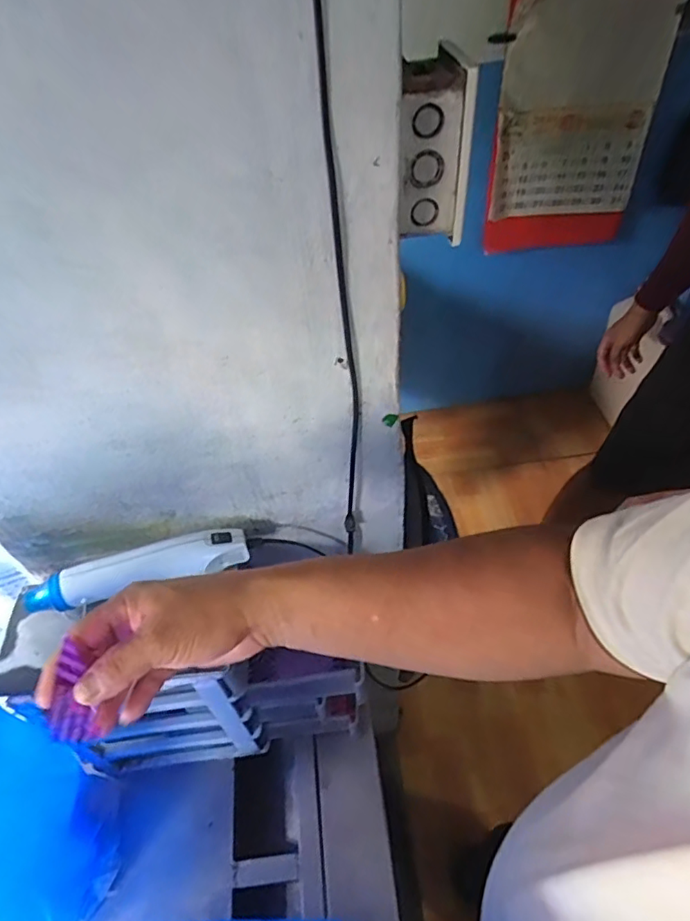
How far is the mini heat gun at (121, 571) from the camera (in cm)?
58.2
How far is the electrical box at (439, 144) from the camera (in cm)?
41.1
